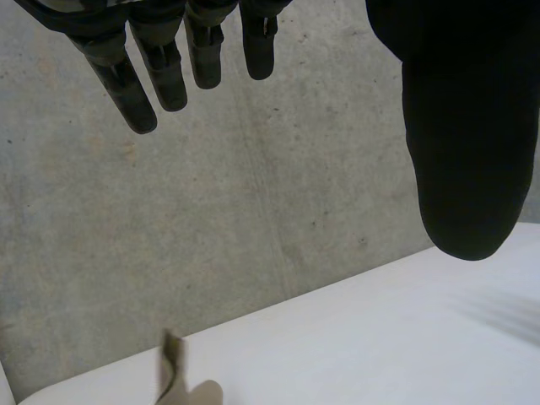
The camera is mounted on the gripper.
<question>Next, the distance between the spot at (423, 359) and the spot at (40, 159). Report lengths in m. A rough figure will do.</question>
<answer>about 0.73 m</answer>
<question>Looking at this photo, what's the depth of the spot at (72, 291)? Report lengths in m. A rough figure will do.</question>
<answer>about 0.65 m</answer>
<question>Checking: how far is the spot at (460, 320) from my camera right now? Report lengths in m. A rough figure will do.</question>
<answer>about 0.50 m</answer>
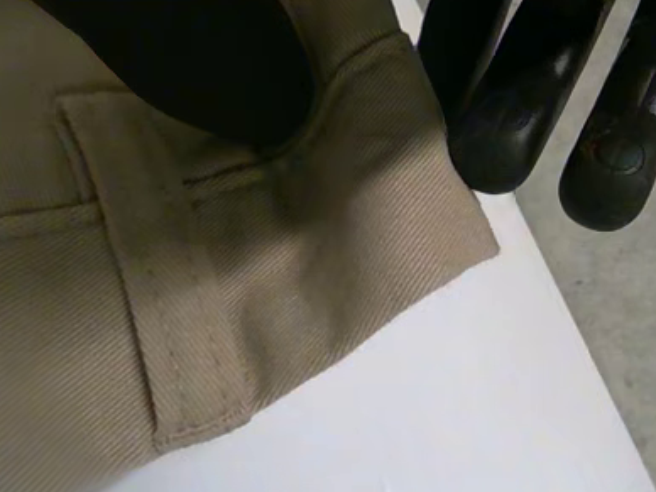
<question>Next, the distance between the spot at (601, 311) and the spot at (655, 469). Report lengths in m. A rough figure will do.</question>
<answer>about 0.15 m</answer>
<question>Looking at this photo, what's the depth of the spot at (546, 320)? Report lengths in m. A rough figure will do.</question>
<answer>about 0.50 m</answer>
<question>Checking: how far is the spot at (594, 278) from my camera right now? Report lengths in m. A rough figure will do.</question>
<answer>about 0.55 m</answer>
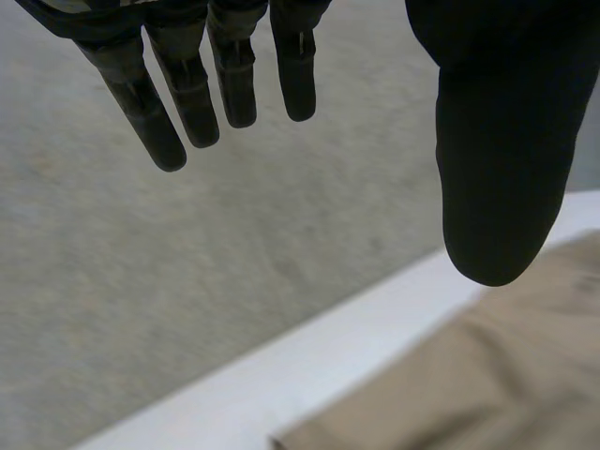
<question>Next, the distance between the spot at (76, 322) and the spot at (410, 307). Report lengths in m. A rough figure will do.</question>
<answer>about 0.51 m</answer>
<question>Looking at this photo, what's the depth of the spot at (76, 322)? Report lengths in m. A rough figure will do.</question>
<answer>about 0.55 m</answer>
<question>Checking: how far is the spot at (108, 181) from my camera right now? Report lengths in m. A rough figure will do.</question>
<answer>about 0.57 m</answer>
